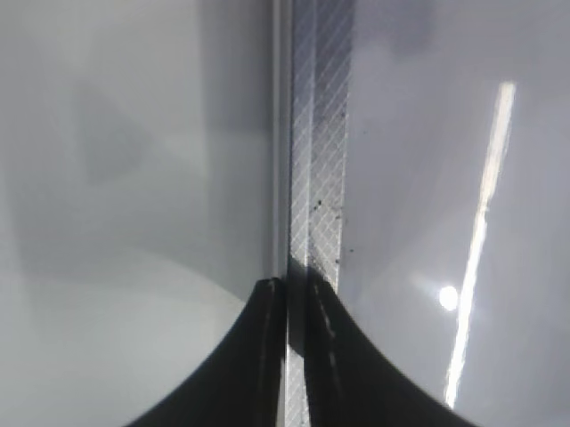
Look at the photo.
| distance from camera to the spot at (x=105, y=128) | 4 in |
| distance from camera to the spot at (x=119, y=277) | 5 in |
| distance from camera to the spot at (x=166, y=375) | 5 in |
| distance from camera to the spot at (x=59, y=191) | 4 in |
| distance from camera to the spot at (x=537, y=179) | 5 in |
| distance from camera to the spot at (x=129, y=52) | 4 in |
